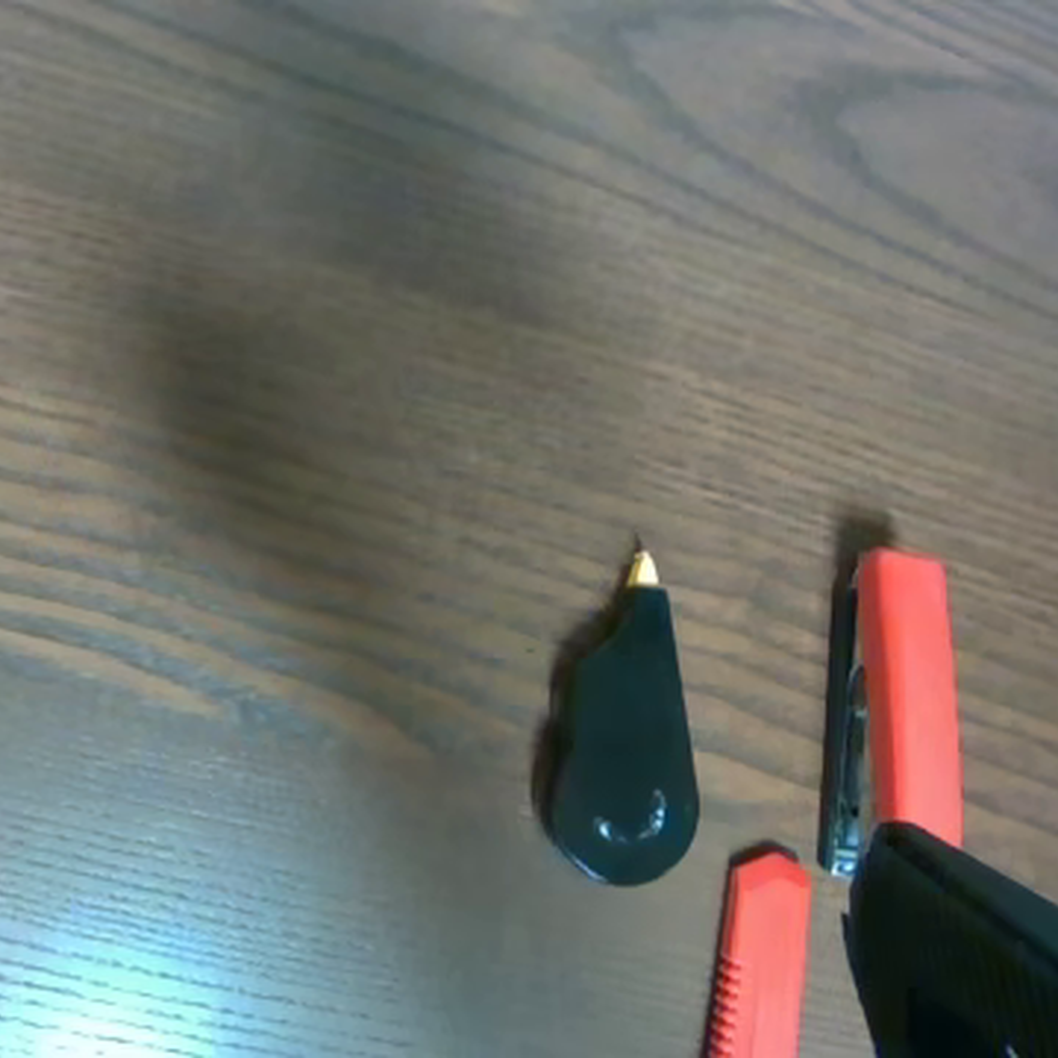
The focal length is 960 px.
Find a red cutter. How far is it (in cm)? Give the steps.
Location: (759, 965)
Endpoints: (722, 951), (803, 961)
Size in the image = √((803 − 722)² + (961 − 951)²) = 82 px
Real size ≈ 2.6 cm
Distance from the camera = focal length × real size ÷ size in the image = 960 × 2.6 ÷ 82 = 30.4 cm
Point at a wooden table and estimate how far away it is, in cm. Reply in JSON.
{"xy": [48, 351], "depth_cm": 28.8}
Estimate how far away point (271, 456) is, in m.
0.294
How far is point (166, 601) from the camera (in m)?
0.282
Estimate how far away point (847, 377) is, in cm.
33.1
